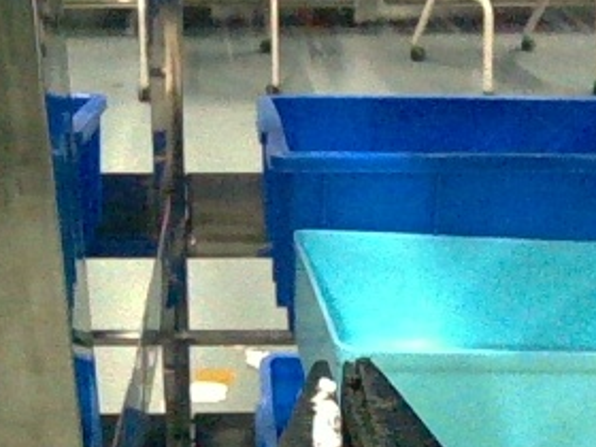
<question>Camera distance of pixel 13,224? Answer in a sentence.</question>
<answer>The range from the camera to pixel 13,224 is 251 millimetres.</answer>
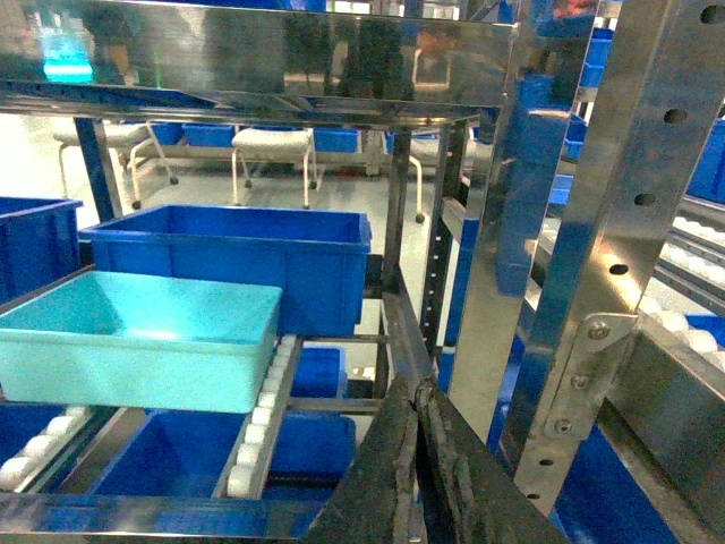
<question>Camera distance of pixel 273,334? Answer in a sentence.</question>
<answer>The range from the camera to pixel 273,334 is 710 millimetres.</answer>
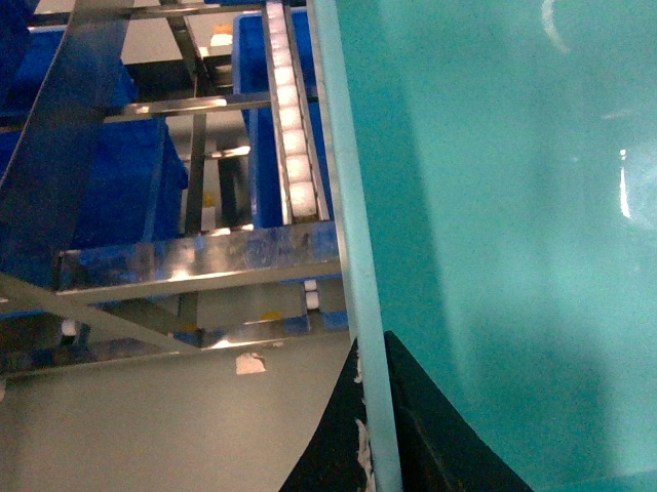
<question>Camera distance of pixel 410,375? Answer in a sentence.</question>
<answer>The range from the camera to pixel 410,375 is 79 millimetres.</answer>
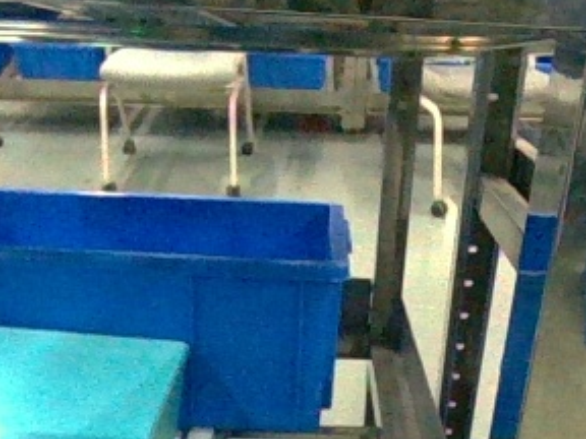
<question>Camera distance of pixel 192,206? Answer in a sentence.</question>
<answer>The range from the camera to pixel 192,206 is 1091 millimetres.</answer>
